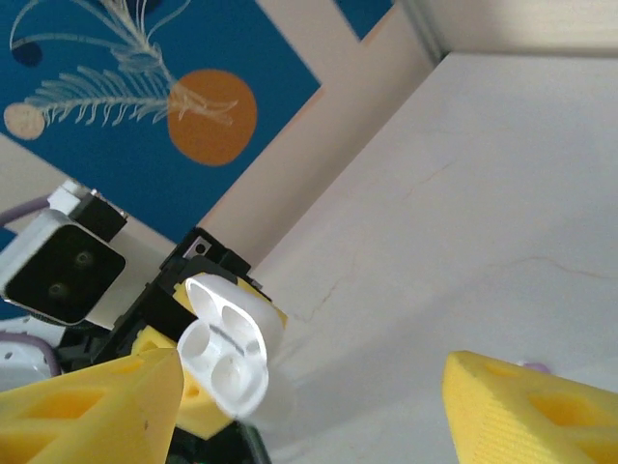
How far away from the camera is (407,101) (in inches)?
29.49

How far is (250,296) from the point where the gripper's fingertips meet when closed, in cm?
5.2

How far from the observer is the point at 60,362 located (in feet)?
0.983

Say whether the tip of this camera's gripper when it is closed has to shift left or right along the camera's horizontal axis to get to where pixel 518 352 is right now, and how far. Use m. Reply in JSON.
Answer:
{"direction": "right", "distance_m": 0.214}

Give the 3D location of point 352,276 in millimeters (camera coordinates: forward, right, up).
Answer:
(582, 70, -69)

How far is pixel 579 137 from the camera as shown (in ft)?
1.550

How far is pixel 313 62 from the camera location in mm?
697

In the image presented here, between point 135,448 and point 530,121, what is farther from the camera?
point 530,121

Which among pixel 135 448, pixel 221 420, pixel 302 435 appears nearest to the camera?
pixel 135 448

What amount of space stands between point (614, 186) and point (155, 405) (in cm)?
50.9

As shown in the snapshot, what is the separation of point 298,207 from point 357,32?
35.7 centimetres

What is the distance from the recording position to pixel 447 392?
0.299 ft

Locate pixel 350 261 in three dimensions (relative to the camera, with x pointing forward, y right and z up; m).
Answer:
(0.603, 0.068, -0.047)

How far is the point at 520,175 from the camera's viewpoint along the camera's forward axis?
0.496 metres

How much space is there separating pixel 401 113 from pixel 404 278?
0.367 metres

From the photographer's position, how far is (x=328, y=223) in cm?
68.9

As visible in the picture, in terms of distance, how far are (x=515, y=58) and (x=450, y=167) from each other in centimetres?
23.1

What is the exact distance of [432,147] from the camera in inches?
24.84

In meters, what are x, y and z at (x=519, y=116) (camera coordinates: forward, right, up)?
(0.551, 0.312, 0.169)

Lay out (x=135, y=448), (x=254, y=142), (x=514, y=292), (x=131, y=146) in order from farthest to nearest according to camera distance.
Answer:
(x=254, y=142) → (x=131, y=146) → (x=514, y=292) → (x=135, y=448)

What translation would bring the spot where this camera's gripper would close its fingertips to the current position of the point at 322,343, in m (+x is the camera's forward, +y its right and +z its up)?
(0.454, 0.020, -0.128)

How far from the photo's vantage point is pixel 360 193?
26.74 inches

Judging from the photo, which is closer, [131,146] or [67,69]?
[67,69]

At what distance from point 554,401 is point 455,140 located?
1.957 ft

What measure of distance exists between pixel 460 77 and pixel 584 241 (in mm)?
405

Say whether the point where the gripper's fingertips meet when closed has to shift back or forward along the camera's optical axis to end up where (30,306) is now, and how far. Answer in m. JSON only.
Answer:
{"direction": "forward", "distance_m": 0.071}
